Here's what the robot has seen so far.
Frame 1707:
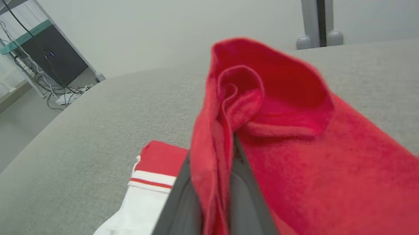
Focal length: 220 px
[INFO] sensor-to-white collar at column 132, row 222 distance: 19.3 centimeters
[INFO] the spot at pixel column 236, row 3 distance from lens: 58.8 centimeters
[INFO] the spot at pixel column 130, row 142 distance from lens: 31.0 centimeters
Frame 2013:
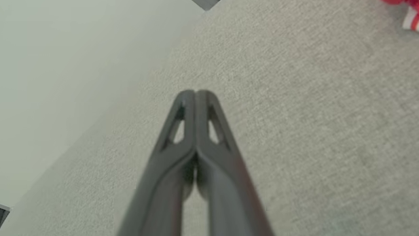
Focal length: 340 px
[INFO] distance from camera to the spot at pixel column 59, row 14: 67.6 centimeters
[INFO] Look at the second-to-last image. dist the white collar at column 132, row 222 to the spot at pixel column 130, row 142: 13.8 centimeters
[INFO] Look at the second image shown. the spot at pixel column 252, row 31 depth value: 27.3 centimeters
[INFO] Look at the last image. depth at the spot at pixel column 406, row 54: 15.9 centimeters
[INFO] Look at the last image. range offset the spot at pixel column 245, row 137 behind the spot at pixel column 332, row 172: 5.3 centimeters
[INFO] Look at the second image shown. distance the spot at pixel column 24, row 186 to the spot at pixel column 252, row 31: 106.4 centimeters
